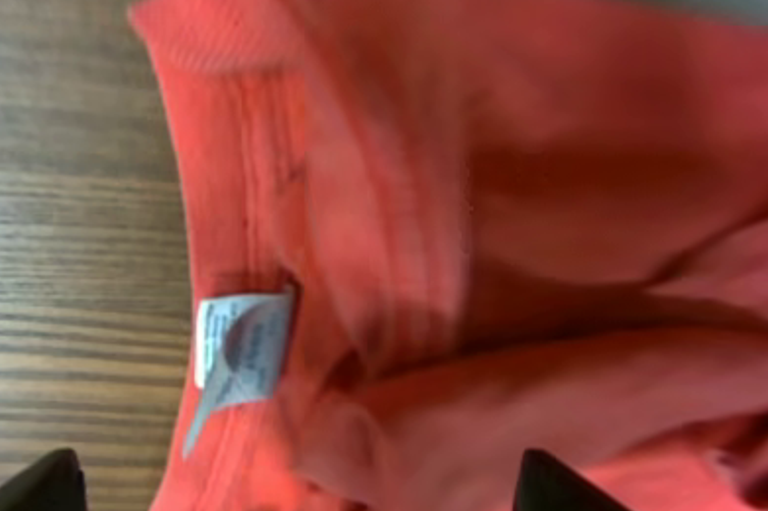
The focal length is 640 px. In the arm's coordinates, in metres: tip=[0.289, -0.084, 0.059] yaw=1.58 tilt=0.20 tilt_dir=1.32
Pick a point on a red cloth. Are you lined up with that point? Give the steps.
Red cloth: pixel (576, 187)
Where the gripper would land: (246, 257)
Gap right in the picture ≈ 0.084 m
Gap up in the picture ≈ 0.013 m
Picture right, in the arm's axes = (cos(yaw), sin(yaw)) = (cos(1.58), sin(1.58)) = (-0.009, 1.000)
Picture up, in the arm's axes = (-sin(yaw), cos(yaw)) = (-1.000, -0.009)
Move = gap right × picture right + gap up × picture up = 0.084 × (-0.009, 1.000) + 0.013 × (-1.000, -0.009) = (-0.014, 0.084) m
Goal = tip + move = (0.289, -0.084) + (-0.014, 0.084) = (0.275, 0.000) m
Length of the move = √((-0.014)² + 0.084²) = 0.085 m
Lined up (within 0.02 m)? 0.085 ≥ 0.02, so no
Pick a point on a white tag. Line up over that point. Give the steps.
White tag: pixel (240, 321)
Where the gripper would land: (246, 257)
Gap right in the picture ≈ -0.002 m
Gap up in the picture ≈ -0.015 m
Picture right, in the arm's axes = (cos(yaw), sin(yaw)) = (cos(1.58), sin(1.58)) = (-0.009, 1.000)
Picture up, in the arm's axes = (-sin(yaw), cos(yaw)) = (-1.000, -0.009)
Move = gap right × picture right + gap up × picture up = -0.002 × (-0.009, 1.000) + (-0.015) × (-1.000, -0.009) = (0.015, -0.002) m
Goal = tip + move = (0.289, -0.084) + (0.015, -0.002) = (0.304, -0.086) m
Length of the move = √(0.015² + (-0.002)²) = 0.015 m
Lined up to begin with (within 0.02 m)? 0.015 < 0.02, so yes
